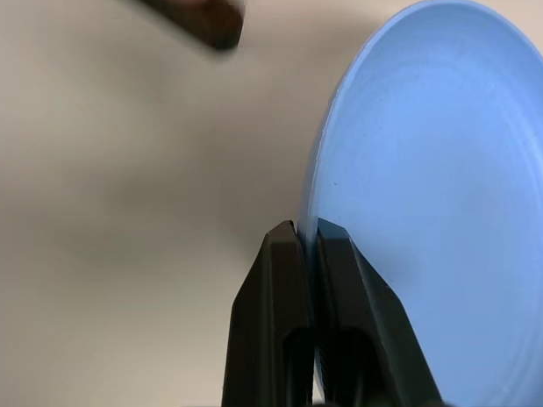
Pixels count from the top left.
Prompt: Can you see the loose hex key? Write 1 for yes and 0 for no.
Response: 0

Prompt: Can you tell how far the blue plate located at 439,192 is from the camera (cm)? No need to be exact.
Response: Estimated at 15cm.

